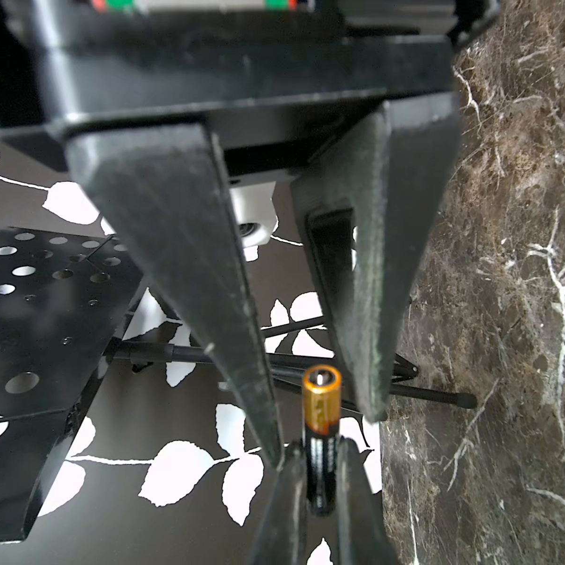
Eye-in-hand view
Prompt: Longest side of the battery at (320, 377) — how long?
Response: roughly 0.043m

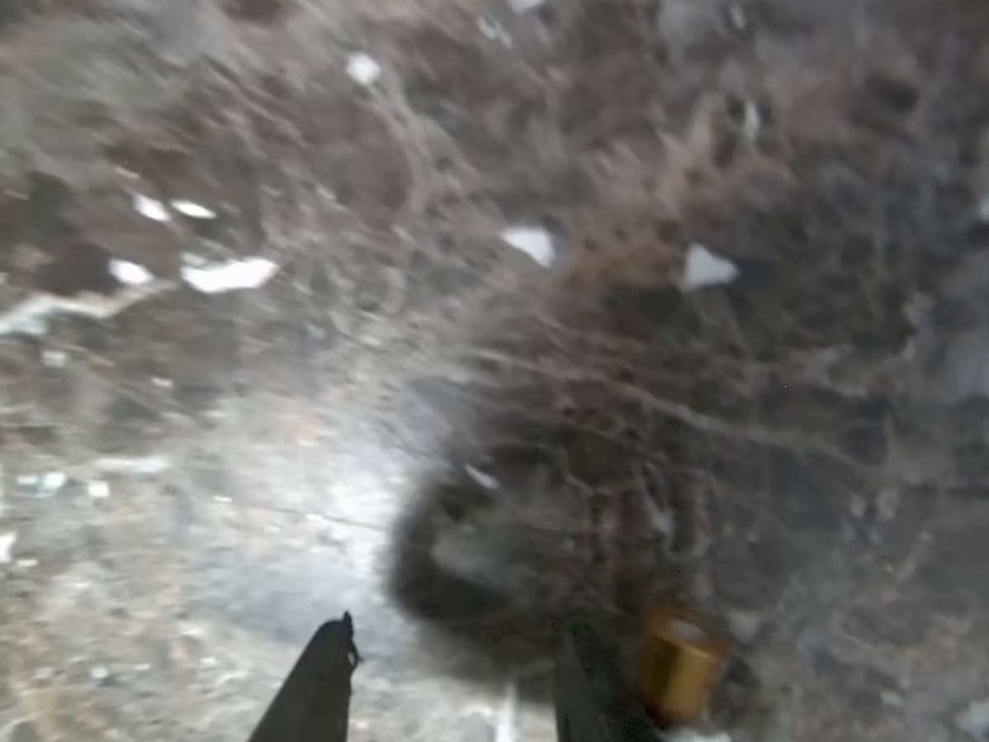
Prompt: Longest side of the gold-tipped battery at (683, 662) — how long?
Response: roughly 0.020m

